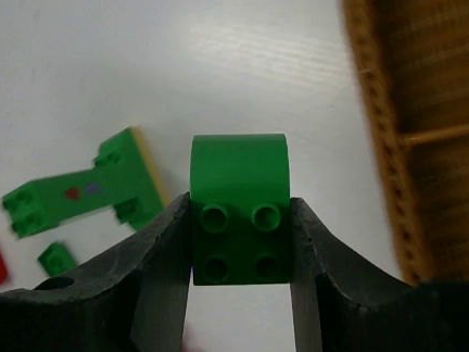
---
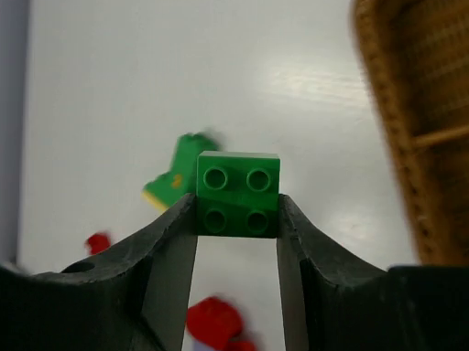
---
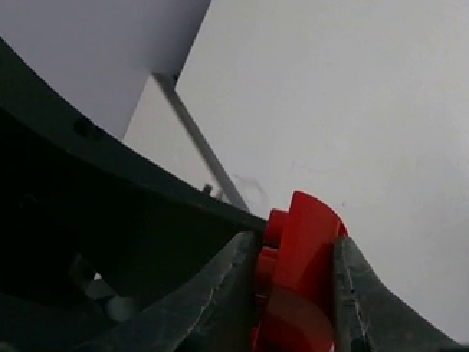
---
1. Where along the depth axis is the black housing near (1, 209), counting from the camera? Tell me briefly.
17.2cm.
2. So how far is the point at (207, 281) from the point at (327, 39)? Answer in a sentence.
It's about 36.0cm.
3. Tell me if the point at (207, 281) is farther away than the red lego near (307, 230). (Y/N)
N.
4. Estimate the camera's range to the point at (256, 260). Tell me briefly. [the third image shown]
13.8cm, roughly.
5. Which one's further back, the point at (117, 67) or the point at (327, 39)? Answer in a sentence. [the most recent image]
The point at (117, 67) sits farther back.
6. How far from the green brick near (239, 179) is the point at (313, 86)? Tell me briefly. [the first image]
Just about 21.1cm.
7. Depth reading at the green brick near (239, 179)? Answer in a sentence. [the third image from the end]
Its depth is about 13.9cm.
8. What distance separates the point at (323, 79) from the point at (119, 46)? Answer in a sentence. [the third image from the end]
It comes to 19.4cm.
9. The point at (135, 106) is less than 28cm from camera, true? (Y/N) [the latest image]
N.
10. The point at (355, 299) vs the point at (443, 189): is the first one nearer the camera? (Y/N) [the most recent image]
Y.
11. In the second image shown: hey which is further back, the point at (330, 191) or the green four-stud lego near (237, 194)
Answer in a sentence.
I think the point at (330, 191).
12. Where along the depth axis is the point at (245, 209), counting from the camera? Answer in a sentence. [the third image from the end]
It's 13.9cm away.
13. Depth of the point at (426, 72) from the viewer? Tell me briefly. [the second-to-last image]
Estimated at 26.2cm.
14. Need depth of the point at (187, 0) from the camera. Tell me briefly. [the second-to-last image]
Depth: 42.5cm.
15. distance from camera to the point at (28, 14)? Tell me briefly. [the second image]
About 65.1cm from the camera.
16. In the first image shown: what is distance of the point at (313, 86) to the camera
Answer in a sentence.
The point at (313, 86) sits about 32.8cm away.
